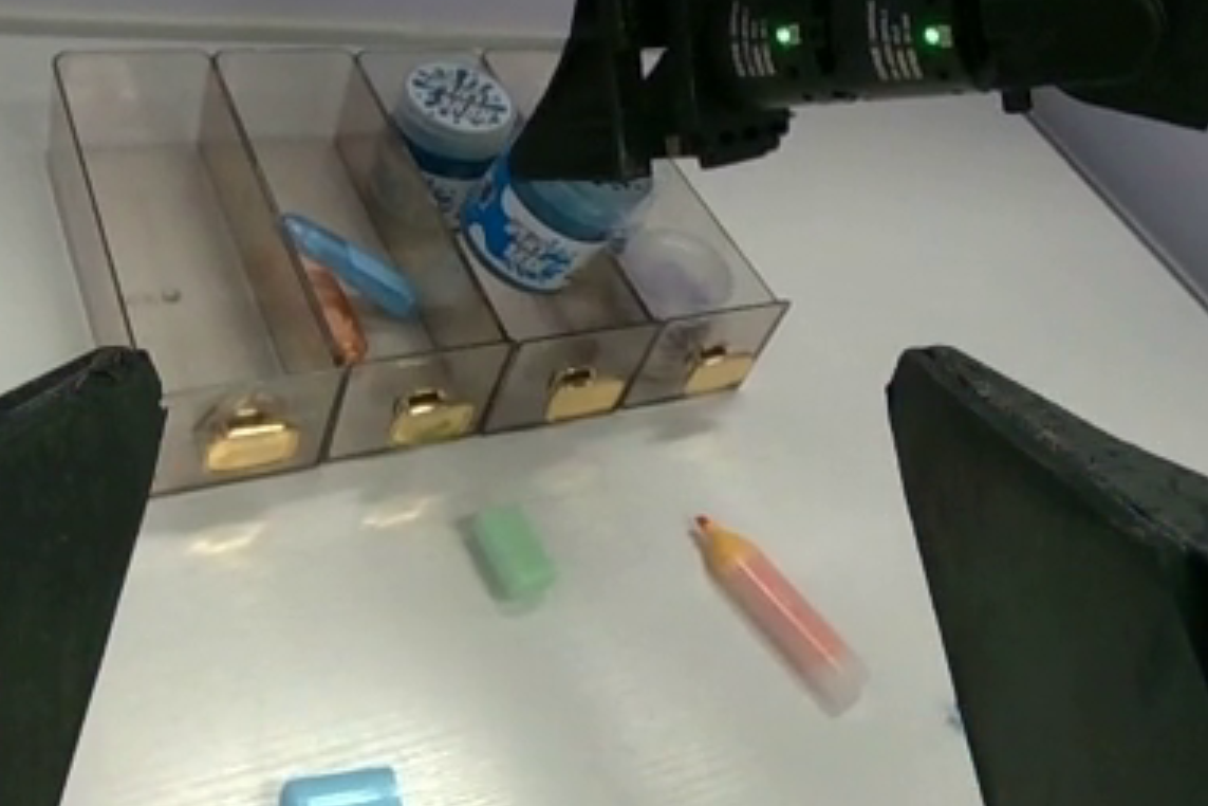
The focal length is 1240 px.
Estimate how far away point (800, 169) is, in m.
0.84
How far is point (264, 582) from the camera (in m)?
0.50
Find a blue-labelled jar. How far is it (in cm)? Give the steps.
Pixel: (537, 230)
Endpoints: (464, 215), (618, 239)
Apparent size = √((618 - 464)² + (239 - 215)²) = 156 px
True size ≈ 7.2 cm
Distance from the camera = focal length · true size / apparent size = 1240 · 7.2 / 156 = 57.2 cm
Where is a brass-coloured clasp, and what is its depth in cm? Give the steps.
Pixel: (423, 420)
Endpoints: (394, 417), (474, 417)
Apparent size = 474 - 394 = 80 px
True size ≈ 3.6 cm
Distance from the camera = focal length · true size / apparent size = 1240 · 3.6 / 80 = 55.8 cm
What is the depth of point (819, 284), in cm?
75.5
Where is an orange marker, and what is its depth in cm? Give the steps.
Pixel: (810, 645)
Endpoints: (700, 519), (858, 701)
Apparent size = √((858 - 700)² + (701 - 519)²) = 241 px
True size ≈ 10.4 cm
Distance from the camera = focal length · true size / apparent size = 1240 · 10.4 / 241 = 53.5 cm
